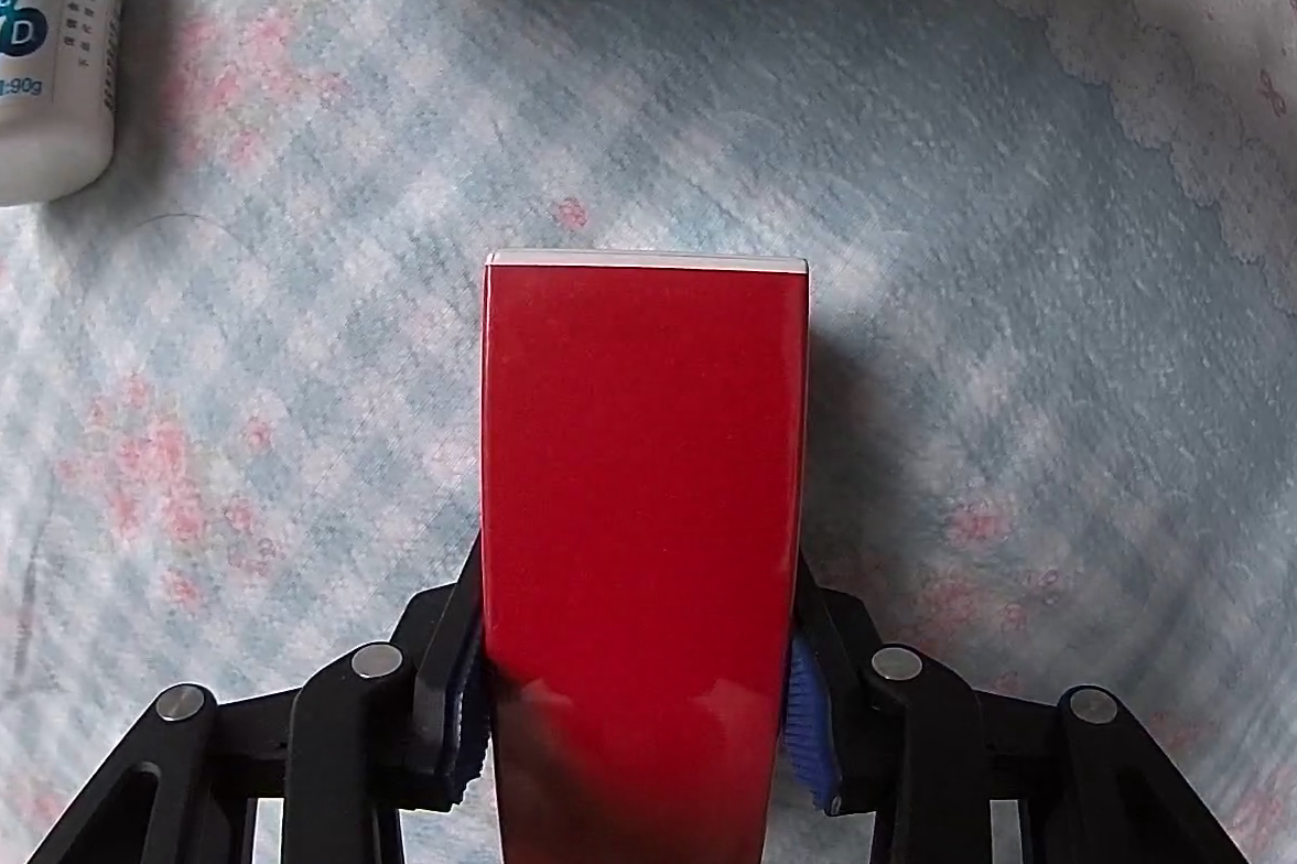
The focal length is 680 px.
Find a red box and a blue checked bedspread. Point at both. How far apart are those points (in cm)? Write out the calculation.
Red box: pixel (644, 571), depth: about 8.2 cm
Blue checked bedspread: pixel (969, 129), depth: about 11.4 cm
Offset across the image: about 9.5 cm
Depth offset = 11.4 - 8.2 = 3.2 cm
Total distance = sqrt(offset across the image^2 + depth offset^2) = sqrt(9.5^2 + 3.2^2) = 10.0 cm
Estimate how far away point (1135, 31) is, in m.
0.11
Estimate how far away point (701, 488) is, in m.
0.08
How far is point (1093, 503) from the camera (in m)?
0.11
